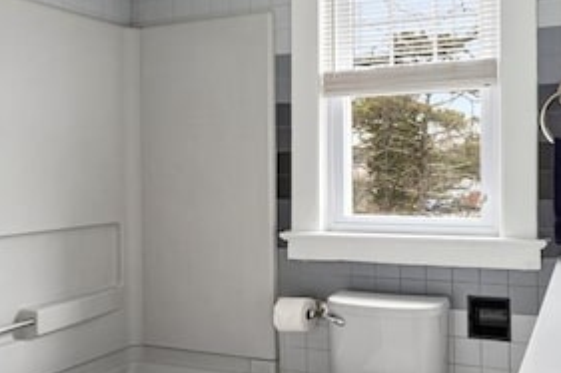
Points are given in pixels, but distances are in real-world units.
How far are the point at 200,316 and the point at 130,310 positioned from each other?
36 centimetres

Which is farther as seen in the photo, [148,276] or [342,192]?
[148,276]

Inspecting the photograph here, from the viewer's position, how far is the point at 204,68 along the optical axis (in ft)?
8.41

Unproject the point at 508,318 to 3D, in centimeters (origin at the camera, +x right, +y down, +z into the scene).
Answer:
(81, 47, 192)

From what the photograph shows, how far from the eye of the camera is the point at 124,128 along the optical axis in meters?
2.77

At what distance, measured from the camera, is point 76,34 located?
2552mm

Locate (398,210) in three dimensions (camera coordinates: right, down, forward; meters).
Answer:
(0.47, 0.09, 2.18)

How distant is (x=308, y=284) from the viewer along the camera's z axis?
2.32 meters

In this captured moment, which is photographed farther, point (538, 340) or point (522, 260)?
point (522, 260)

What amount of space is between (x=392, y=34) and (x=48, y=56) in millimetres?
1362

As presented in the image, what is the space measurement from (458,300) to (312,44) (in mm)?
1139

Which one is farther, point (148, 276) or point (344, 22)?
point (148, 276)

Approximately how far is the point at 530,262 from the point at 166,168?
5.38ft

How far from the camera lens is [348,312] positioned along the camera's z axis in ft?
6.62

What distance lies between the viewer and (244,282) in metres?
2.47

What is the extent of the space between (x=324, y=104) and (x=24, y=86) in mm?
1130

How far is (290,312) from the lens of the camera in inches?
86.2

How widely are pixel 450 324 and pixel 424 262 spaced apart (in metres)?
0.26

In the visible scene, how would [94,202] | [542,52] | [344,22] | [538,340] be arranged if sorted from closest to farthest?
[538,340] → [542,52] → [344,22] → [94,202]

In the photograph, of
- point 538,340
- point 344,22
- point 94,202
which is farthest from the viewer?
point 94,202

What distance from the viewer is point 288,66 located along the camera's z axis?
2.34 metres

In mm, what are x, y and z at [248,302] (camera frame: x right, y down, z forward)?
(-110, 479, 2460)

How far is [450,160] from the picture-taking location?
2.06 m
